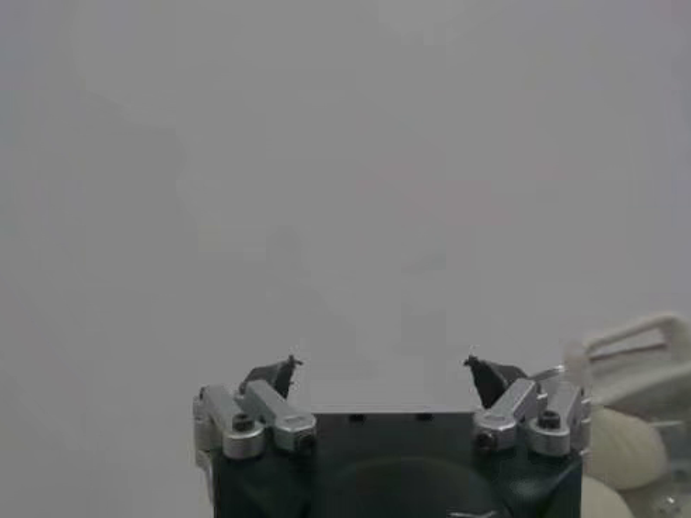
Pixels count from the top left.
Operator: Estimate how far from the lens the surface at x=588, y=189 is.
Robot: 62.5 centimeters
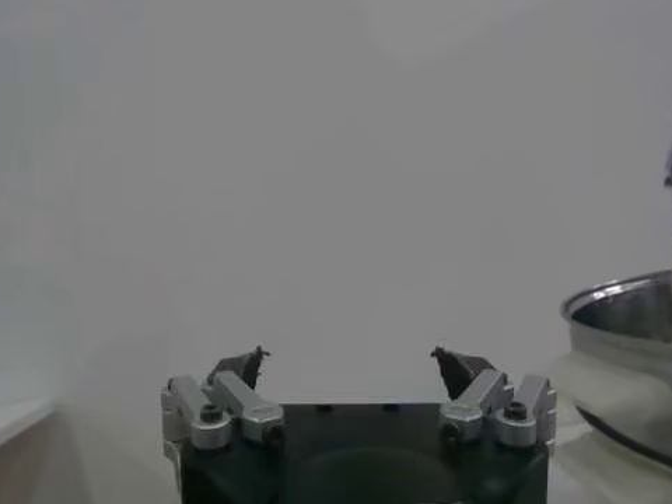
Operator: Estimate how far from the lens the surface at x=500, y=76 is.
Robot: 59.5 centimeters
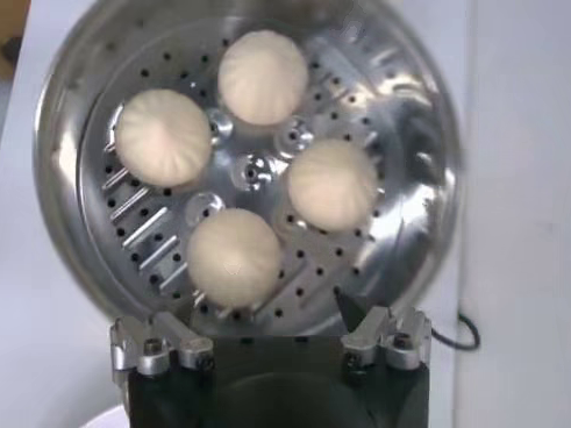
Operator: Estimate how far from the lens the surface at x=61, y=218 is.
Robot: 23.4 centimeters
